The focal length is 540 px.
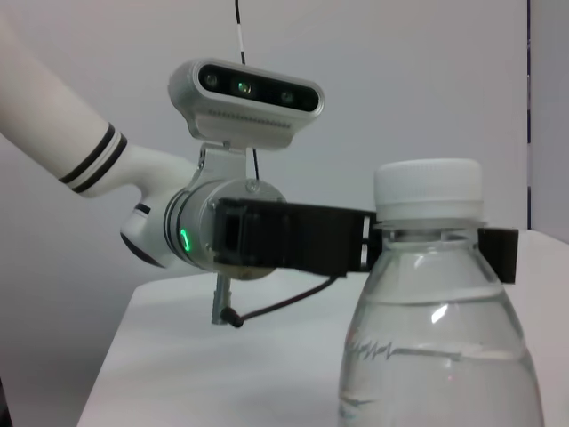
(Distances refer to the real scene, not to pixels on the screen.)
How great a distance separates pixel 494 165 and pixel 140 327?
0.541 m

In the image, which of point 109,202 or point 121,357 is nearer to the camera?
point 121,357

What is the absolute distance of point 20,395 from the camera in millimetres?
796

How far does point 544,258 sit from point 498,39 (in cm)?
30.4

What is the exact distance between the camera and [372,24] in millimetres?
732

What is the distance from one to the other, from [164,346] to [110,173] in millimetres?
255

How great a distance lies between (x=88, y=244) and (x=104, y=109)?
0.187m

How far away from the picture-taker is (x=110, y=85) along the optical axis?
71.8 centimetres

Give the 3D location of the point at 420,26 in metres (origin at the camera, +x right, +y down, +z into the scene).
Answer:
(0.176, -0.256, 0.737)

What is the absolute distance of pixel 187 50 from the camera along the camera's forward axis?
2.356 feet

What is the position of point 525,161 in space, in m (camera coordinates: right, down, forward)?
(0.345, -0.078, 0.797)

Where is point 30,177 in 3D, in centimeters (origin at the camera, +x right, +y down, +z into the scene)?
(-34.5, -5.0, 72.3)

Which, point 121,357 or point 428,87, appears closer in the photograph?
point 121,357

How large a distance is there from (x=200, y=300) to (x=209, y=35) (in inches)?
13.68

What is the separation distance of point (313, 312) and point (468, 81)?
40.3cm

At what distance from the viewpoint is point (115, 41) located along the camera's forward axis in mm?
706

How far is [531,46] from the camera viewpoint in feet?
2.453

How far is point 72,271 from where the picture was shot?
2.499 ft

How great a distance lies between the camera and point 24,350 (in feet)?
2.561

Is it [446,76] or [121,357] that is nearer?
[121,357]

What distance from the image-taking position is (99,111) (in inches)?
28.48
